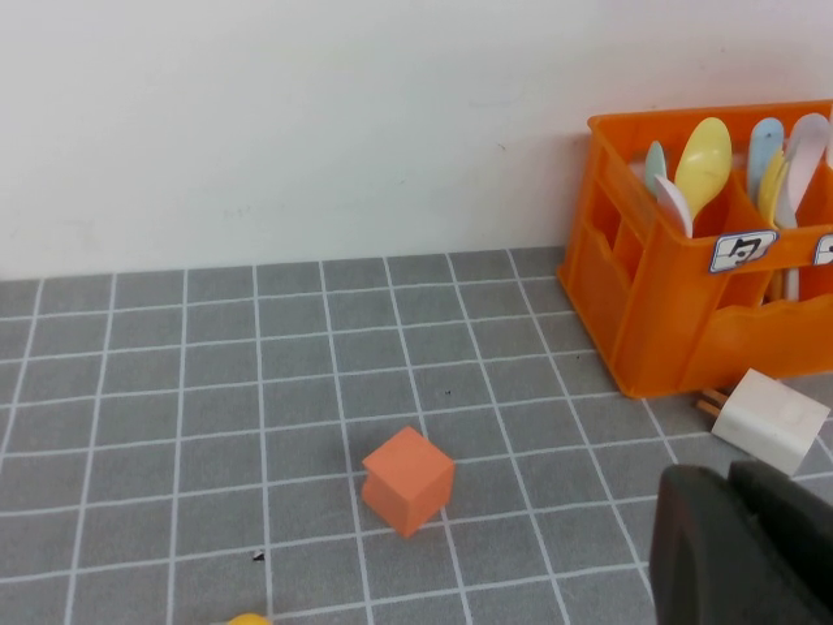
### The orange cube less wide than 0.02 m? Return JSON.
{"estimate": false}

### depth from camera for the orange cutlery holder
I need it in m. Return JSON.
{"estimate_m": 0.47}

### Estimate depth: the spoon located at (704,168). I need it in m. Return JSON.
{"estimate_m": 0.49}

